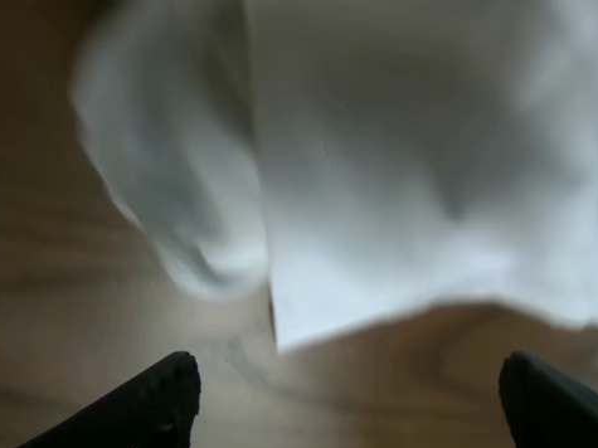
<question>The white cloth at pixel (504, 142) — how much sideways and how much up or down to line up, in centimeters?</question>
<answer>right by 6.7 centimetres and up by 2.7 centimetres</answer>
<question>Would the gripper still be short of the white cloth at pixel (504, 142) after advancing 6.5 centimetres in the direction it points? True or false?</question>
<answer>true</answer>
